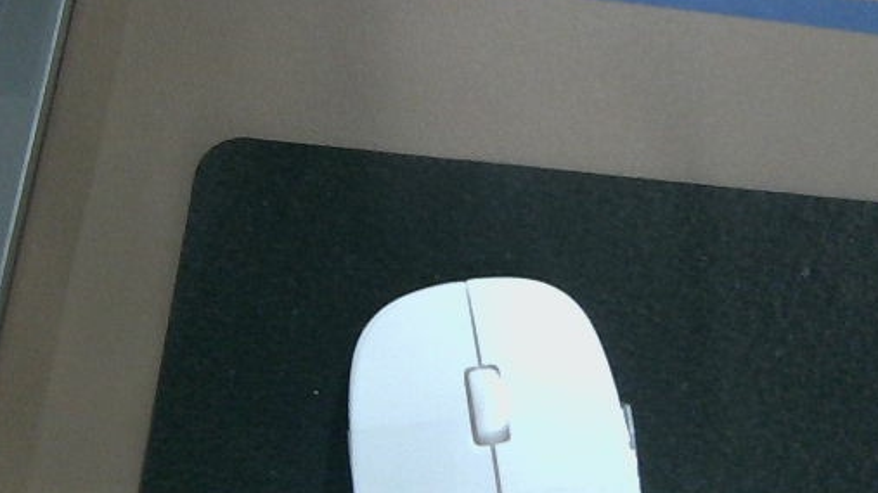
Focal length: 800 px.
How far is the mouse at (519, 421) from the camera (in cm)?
17.0
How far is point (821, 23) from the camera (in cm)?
21.9
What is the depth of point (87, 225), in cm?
19.0
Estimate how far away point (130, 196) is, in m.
0.192
